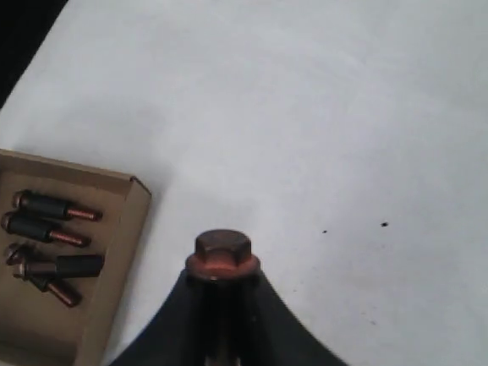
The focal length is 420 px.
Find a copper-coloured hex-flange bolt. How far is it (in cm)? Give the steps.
Pixel: (41, 204)
Endpoints: (13, 197), (99, 219)
Size in the image = √((99 − 13)² + (219 − 197)²) = 89 px
Physical size ≈ 7.5 cm
Distance from the camera = focal length × physical size / size in the image = 420 × 7.5 / 89 = 35.4 cm
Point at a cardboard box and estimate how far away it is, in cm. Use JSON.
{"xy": [8, 325], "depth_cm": 33.3}
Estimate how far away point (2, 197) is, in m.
0.36
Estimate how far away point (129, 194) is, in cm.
30.3
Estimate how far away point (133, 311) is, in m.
0.33
